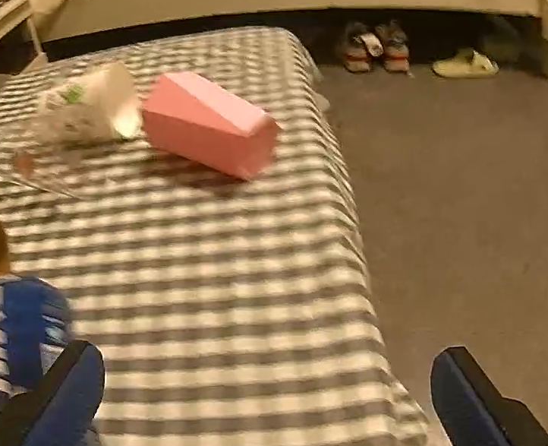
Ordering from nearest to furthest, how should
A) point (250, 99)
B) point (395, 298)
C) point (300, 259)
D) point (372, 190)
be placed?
point (300, 259) → point (250, 99) → point (395, 298) → point (372, 190)

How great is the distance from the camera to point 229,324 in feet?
0.863

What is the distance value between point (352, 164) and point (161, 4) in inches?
31.65

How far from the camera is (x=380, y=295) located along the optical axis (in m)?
0.899

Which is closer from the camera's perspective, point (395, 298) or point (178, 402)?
point (178, 402)

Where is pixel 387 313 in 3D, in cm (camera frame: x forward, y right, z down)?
(86.7, 21.7, 17.3)

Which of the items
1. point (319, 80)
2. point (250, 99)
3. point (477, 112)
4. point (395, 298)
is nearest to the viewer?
point (250, 99)

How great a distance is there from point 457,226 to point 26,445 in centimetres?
104.4

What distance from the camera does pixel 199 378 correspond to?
238mm

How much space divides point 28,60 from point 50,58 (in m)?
0.209

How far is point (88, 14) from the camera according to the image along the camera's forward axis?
4.494ft

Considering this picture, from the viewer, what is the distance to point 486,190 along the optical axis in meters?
1.084

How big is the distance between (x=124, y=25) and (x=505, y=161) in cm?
124.9

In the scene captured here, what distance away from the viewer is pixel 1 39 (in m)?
1.228

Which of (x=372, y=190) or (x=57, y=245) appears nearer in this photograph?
(x=57, y=245)

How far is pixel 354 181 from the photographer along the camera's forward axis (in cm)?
114.2

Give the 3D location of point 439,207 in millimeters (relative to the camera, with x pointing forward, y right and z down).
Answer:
(1054, 387, -37)

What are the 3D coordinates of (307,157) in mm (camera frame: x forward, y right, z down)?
(365, 27, -51)

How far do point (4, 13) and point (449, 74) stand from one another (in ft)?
4.738

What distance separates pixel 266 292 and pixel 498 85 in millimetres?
1500

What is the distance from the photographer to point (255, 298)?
274mm

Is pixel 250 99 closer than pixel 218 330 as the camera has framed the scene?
No

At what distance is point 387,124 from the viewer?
1305mm
